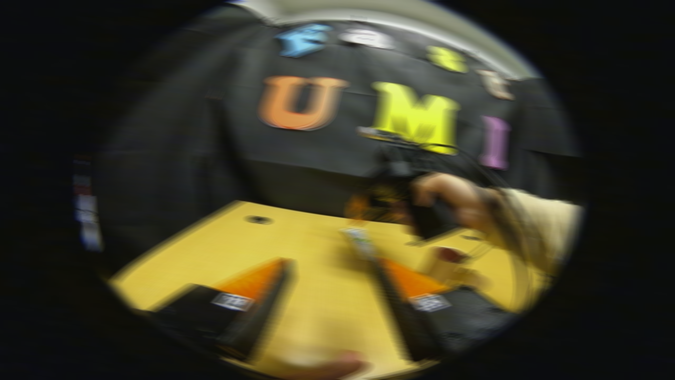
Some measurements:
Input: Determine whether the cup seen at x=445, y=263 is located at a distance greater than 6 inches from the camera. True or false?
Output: True
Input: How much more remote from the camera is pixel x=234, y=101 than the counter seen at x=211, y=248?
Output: 8.8 inches
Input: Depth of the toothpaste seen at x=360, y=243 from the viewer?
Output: 15.4 inches
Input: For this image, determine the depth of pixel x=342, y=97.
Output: 21.5 inches
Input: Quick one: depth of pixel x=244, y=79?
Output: 18.5 inches
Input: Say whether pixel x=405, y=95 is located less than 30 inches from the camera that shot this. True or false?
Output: True
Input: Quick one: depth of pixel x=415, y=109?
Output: 20.9 inches
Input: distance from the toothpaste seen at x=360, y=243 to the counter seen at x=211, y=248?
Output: 13.6 inches
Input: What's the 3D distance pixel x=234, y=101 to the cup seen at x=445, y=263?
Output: 33.2 inches
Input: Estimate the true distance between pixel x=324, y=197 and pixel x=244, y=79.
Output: 26.3 inches
